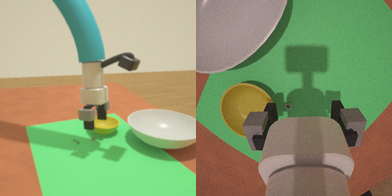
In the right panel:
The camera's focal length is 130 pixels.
how much deeper in the frame is pixel x=371, y=175 than the nut at x=288, y=107
A rough figure will do.
Answer: Something like 80 millimetres.
From the camera's viewpoint, is the bowl at x=241, y=105 closer in than pixel x=207, y=64? (Y/N)
Answer: N
What's the distance from my viewpoint to pixel x=258, y=26? A rough figure will do.
Answer: Depth: 157 millimetres.
For this image, is the camera closer to pixel x=244, y=176 or not, when compared with pixel x=308, y=105? (Y/N)
Answer: N
Give me the range from the camera to pixel x=337, y=81. A rough figure will do.
Answer: I'd estimate 197 millimetres.
